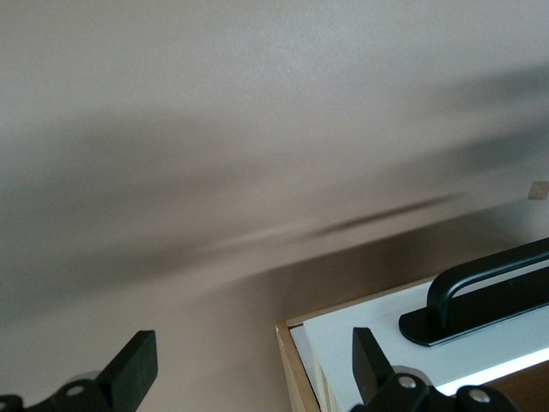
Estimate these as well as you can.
[INFO] the handle @ 489,296 lateral offset relative to the gripper (cm; positive means left): -14.8
[INFO] the handle @ 489,296 forward offset from fingertips along the gripper's pointing direction (cm): 5.1
